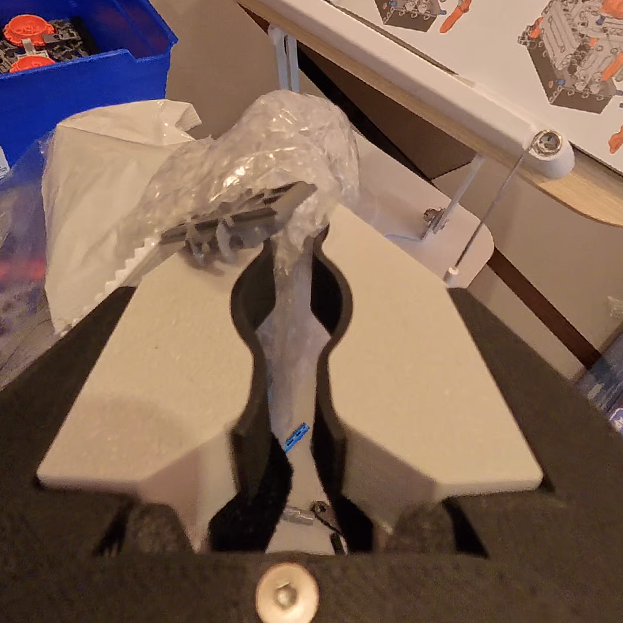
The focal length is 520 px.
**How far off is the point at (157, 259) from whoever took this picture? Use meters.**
It's roughly 0.116 meters from the lens.

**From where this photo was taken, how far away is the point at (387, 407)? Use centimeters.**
It's roughly 7.6 centimeters from the lens.

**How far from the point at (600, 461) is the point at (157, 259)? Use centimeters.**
Somewhere around 9.0 centimeters.

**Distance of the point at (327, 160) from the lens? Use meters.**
That's 0.130 meters.

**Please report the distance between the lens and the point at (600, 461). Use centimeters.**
It's roughly 7.1 centimeters from the lens.

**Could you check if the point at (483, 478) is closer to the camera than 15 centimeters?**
yes

